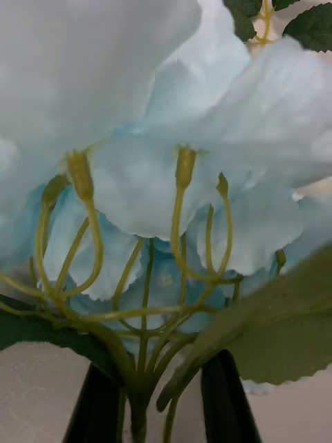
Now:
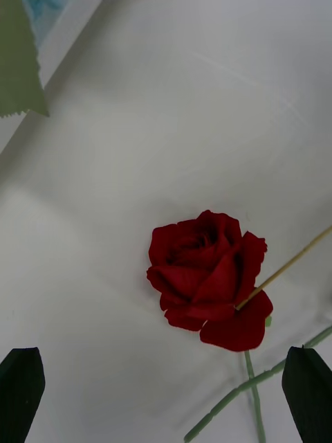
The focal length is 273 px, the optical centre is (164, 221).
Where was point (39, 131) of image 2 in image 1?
out of view
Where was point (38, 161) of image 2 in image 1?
out of view
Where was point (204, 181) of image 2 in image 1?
out of view
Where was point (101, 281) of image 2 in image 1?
out of view
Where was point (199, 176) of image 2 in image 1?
out of view
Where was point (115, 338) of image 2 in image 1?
out of view
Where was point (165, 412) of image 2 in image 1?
out of view
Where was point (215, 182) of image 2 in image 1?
out of view
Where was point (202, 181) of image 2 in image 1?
out of view
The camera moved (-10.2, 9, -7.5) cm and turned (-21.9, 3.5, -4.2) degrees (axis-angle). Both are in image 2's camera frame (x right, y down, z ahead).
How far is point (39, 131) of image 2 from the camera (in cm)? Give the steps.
Same point in image 1: out of view, so can't triangulate
Depth by eye ≈ 19.4 cm
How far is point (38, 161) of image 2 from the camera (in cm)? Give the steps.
Same point in image 1: out of view, so can't triangulate
Depth by eye ≈ 19.8 cm
